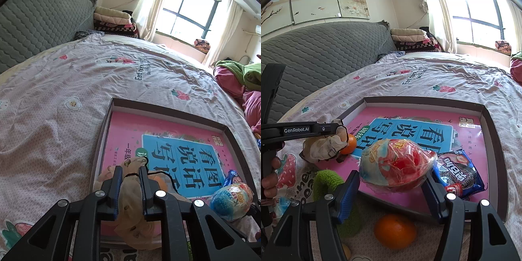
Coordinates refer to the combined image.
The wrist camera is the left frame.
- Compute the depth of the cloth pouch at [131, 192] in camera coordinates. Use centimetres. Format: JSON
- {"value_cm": 8.4}
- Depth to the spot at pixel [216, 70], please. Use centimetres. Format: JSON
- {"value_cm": 76.8}
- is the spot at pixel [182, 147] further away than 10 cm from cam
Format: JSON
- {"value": true}
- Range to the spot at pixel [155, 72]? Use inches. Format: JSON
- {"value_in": 17.2}
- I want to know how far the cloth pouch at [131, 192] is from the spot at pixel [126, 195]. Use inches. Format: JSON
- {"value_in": 0.2}
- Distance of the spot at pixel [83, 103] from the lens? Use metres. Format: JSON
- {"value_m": 0.229}
